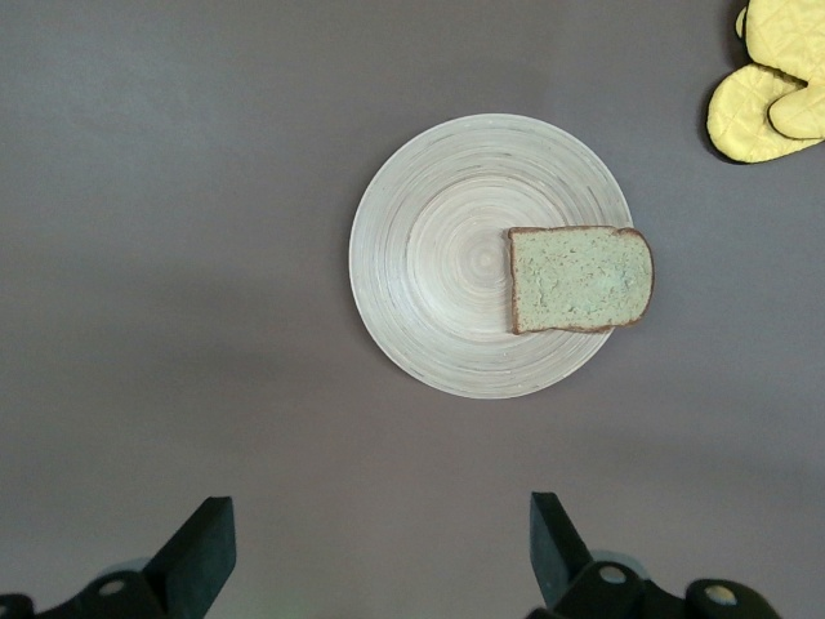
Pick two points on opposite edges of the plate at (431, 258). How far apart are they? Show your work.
Actual size ~ 30.2 cm
Edges: (459, 395), (513, 115)
Size in the image = sqrt((513 - 459)**2 + (395 - 115)**2) = 285 px
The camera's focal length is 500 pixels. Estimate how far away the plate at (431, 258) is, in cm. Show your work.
Distance from the camera = focal length * actual size / size in the image = 500 * 30.2 / 285 = 53.0 cm
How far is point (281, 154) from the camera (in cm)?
55.0
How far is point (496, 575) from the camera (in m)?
0.635
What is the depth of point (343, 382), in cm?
59.5
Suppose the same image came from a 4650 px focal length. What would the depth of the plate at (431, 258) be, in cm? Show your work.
Distance from the camera = focal length * actual size / size in the image = 4650 * 30.2 / 285 = 492.7 cm
